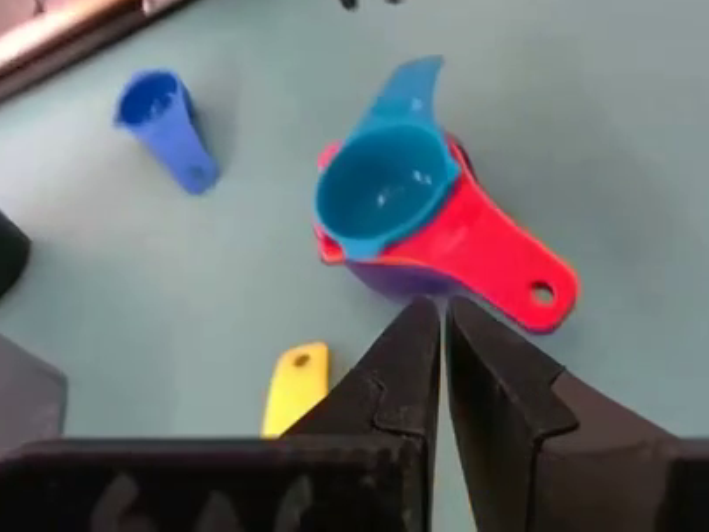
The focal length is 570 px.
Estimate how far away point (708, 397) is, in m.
0.23
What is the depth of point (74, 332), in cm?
38.3
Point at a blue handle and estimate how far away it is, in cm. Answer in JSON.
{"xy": [157, 104], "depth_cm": 46.9}
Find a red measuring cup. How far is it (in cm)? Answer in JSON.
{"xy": [472, 244], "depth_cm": 23.7}
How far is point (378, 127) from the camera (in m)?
0.29
